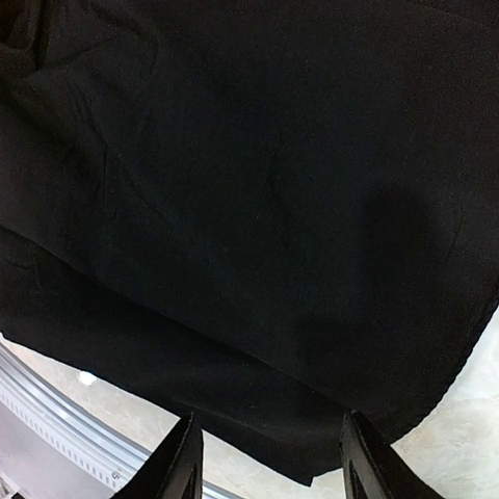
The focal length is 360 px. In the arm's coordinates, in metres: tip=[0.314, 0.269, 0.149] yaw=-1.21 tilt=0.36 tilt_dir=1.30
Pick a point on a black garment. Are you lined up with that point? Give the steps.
Black garment: pixel (301, 179)
Where the gripper would land: (331, 288)
Error right in the image ≈ -0.019 m
Error up in the image ≈ 0.066 m
Image right, in the arm's axes = (cos(yaw), sin(yaw)) = (cos(-1.21), sin(-1.21)) = (0.353, -0.936)
Image up, in the arm's axes = (-sin(yaw), cos(yaw)) = (0.936, 0.353)
Move = error right × image right + error up × image up = -0.019 × (0.353, -0.936) + 0.066 × (0.936, 0.353) = (0.055, 0.041) m
Goal = tip + move = (0.314, 0.269) + (0.055, 0.041) = (0.369, 0.310) m
Length of the move = √(0.055² + 0.041²) = 0.069 m
Lined up (within 0.02 m)? 0.069 ≥ 0.02, so no
